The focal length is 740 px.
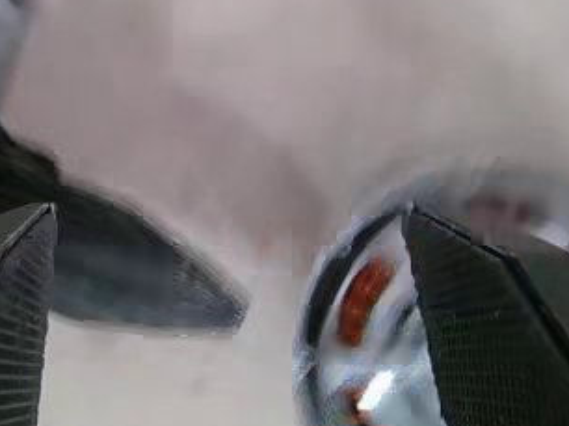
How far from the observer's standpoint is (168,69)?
0.236 meters

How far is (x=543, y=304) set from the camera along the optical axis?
7.7cm

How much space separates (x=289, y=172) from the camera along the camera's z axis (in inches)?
8.79

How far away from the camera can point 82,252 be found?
0.172 meters

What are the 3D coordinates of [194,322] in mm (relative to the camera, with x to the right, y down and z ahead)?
(-22, 26, 175)

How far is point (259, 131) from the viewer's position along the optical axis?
22.7 centimetres

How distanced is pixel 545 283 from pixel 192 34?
177 mm

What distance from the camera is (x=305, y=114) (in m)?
0.223

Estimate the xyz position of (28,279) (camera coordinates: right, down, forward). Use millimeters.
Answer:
(-30, 8, 83)

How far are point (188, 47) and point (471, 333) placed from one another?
0.169 metres

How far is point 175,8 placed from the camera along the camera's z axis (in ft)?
0.773

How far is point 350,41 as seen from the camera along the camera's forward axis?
0.721 feet

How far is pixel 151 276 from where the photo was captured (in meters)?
0.175

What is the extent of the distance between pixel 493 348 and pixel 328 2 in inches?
6.29

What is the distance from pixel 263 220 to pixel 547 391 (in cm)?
15.4

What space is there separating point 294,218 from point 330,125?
2.9 cm

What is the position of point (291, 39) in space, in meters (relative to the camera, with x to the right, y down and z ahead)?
(0.002, -0.053, 0.225)

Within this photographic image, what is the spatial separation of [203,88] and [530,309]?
0.561 ft
